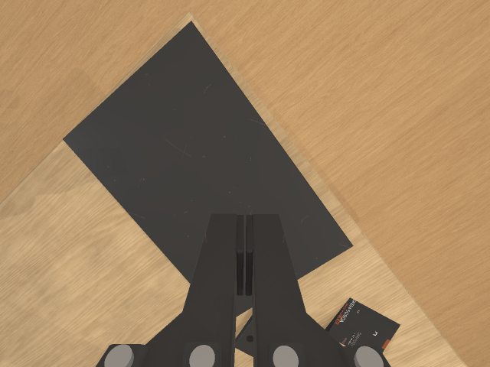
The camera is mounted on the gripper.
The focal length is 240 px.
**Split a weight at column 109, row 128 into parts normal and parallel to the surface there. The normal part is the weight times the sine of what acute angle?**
90°

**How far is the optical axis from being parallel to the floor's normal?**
14°

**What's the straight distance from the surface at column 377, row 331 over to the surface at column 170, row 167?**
297 millimeters

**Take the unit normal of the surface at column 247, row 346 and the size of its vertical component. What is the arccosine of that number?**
0°

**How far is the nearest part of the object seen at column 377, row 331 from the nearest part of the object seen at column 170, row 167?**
68 millimeters

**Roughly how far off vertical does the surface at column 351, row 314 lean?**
81°

